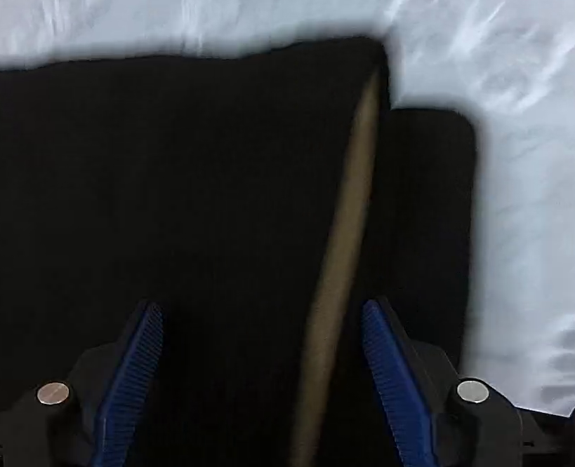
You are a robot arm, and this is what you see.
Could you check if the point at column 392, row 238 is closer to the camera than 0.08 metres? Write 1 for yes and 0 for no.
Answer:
0
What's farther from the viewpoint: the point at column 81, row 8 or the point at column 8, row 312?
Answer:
point at column 81, row 8
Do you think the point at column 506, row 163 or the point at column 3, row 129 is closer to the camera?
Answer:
point at column 506, row 163
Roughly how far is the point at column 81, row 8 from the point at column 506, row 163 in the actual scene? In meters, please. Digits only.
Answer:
0.369
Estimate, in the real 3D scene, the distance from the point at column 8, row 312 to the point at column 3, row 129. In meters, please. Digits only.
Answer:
0.117
